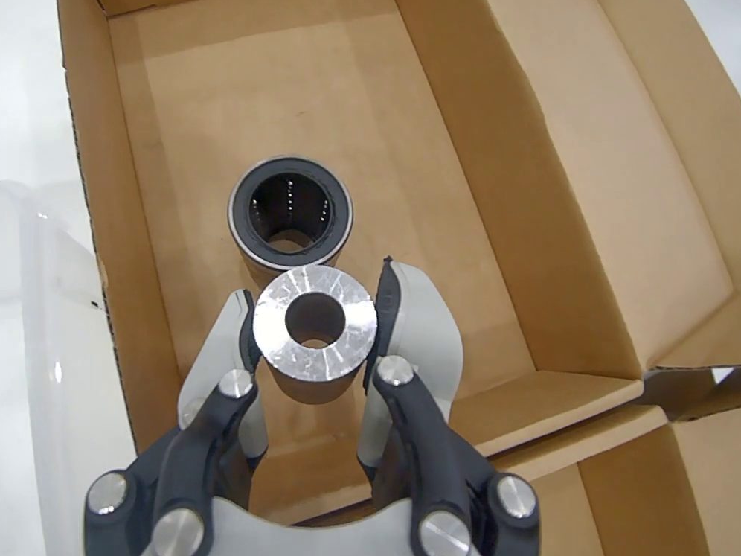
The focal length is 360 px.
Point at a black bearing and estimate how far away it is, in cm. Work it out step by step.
Pixel: (293, 253)
Endpoints: (232, 234), (349, 194)
Apparent span = sqrt((349 - 232)**2 + (234 - 194)**2) = 124 px
True span ~ 5.0 cm
Distance from the camera = focal length * true span / apparent span = 360 * 5.0 / 124 = 14.5 cm
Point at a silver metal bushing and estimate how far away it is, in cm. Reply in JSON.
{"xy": [350, 330], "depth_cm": 10.8}
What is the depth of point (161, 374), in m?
0.17
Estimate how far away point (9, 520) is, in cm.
17.8
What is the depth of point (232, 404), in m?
0.08
